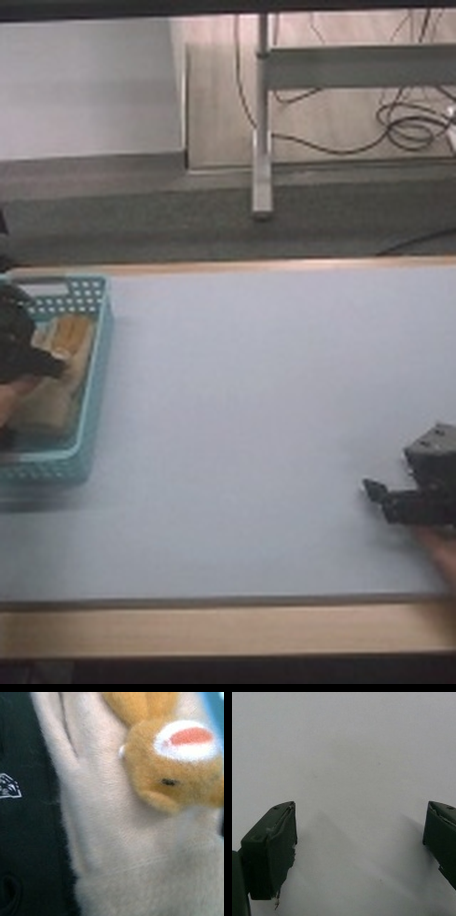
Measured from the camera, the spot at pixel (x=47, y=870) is thirteen centimetres away.
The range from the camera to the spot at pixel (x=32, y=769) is thirteen centimetres.
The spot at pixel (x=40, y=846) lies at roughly thirteen centimetres from the camera.
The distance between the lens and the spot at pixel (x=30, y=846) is thirteen centimetres.
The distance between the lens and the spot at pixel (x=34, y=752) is fourteen centimetres.
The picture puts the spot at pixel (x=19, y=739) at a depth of fourteen centimetres.
